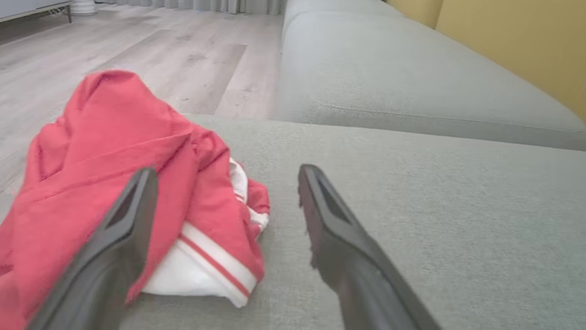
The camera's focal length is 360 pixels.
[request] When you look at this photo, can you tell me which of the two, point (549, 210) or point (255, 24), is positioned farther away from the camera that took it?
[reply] Point (255, 24).
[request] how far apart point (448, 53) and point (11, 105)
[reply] About 1530 mm.
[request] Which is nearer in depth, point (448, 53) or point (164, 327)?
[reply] Point (164, 327).
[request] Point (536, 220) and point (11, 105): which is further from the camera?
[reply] Point (11, 105).
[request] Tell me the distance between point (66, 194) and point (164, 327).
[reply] About 105 mm.
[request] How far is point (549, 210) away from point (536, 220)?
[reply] About 30 mm.
